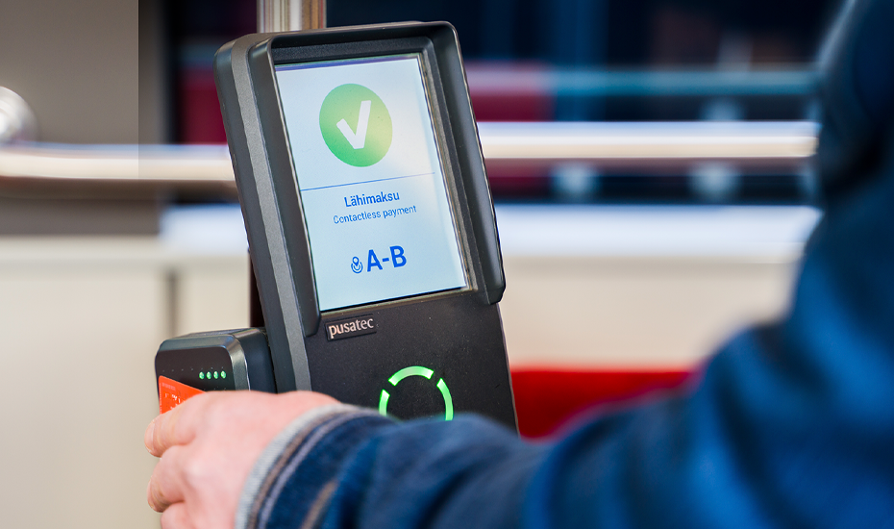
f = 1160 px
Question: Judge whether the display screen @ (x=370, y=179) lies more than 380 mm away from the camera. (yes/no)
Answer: Yes

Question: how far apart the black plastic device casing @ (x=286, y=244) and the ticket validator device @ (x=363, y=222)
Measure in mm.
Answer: Around 60 mm

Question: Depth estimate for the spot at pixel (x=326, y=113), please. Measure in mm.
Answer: Around 743 mm

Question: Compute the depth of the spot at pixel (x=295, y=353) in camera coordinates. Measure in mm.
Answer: Around 704 mm

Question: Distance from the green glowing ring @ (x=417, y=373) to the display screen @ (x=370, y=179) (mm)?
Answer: Around 129 mm

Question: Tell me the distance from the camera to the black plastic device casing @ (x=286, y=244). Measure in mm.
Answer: Around 710 mm

